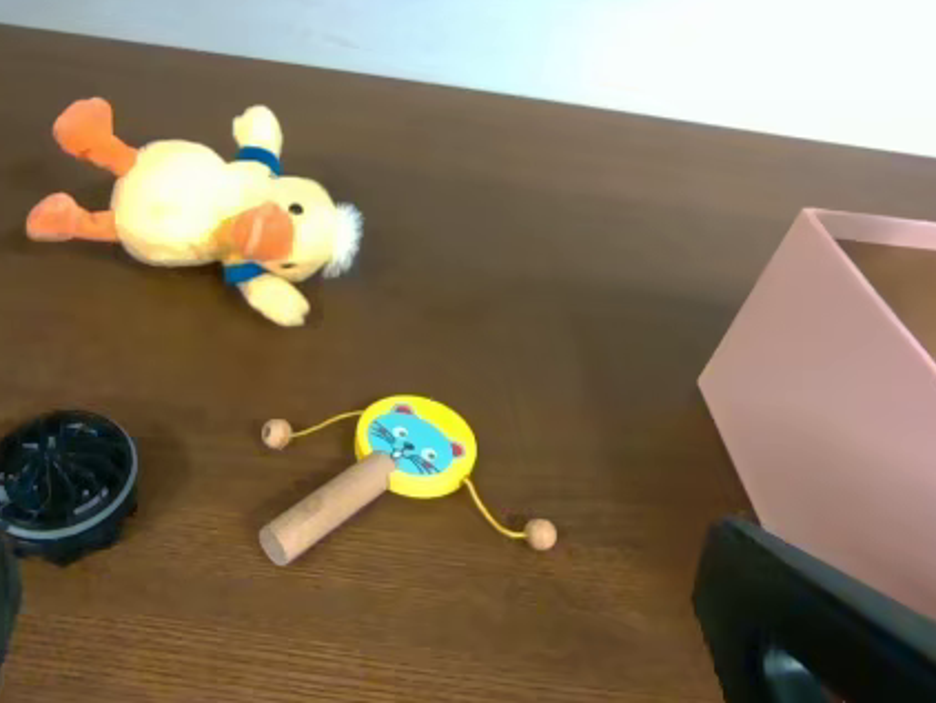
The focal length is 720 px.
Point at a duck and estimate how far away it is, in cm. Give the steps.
Position in the image: (205, 211)
Edges: (57, 141), (359, 245)
Size in pixels = √((359 − 57)² + (245 − 141)²) = 319 px
Real size ≈ 15.4 cm
Distance from the camera = focal length × real size ÷ size in pixels = 720 × 15.4 ÷ 319 = 34.8 cm
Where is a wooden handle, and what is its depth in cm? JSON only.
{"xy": [311, 517], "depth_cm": 25.1}
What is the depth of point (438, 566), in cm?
26.0
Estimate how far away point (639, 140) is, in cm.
56.4
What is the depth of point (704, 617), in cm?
9.5
